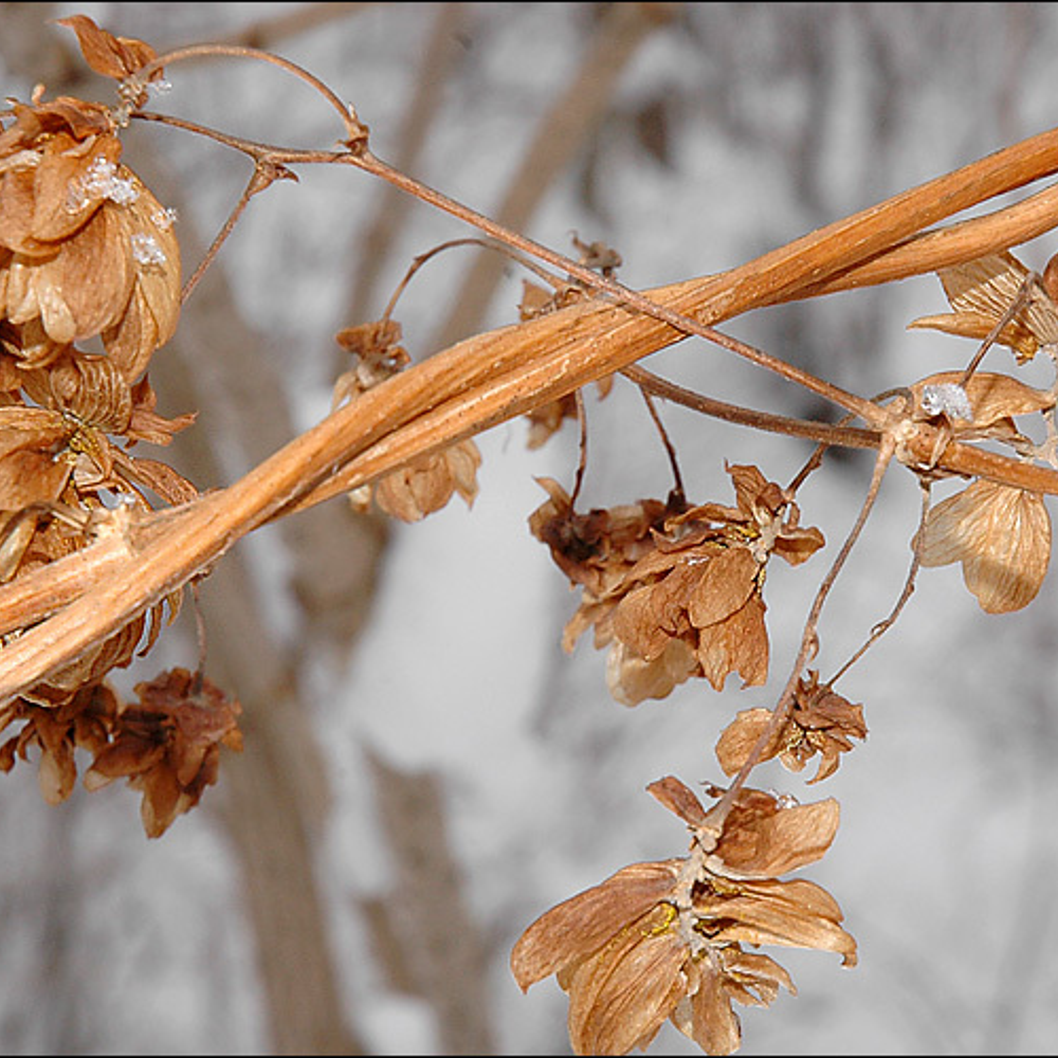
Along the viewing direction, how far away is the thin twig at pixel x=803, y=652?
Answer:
about 16.7 cm
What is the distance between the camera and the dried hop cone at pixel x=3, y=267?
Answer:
about 16.6 cm
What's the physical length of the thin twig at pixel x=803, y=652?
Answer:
about 3.8 cm
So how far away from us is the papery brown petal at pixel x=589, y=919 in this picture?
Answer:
about 17.0 cm
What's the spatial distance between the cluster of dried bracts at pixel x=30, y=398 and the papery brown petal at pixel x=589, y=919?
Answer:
about 7.1 cm
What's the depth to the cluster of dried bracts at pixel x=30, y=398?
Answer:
about 18.4 cm
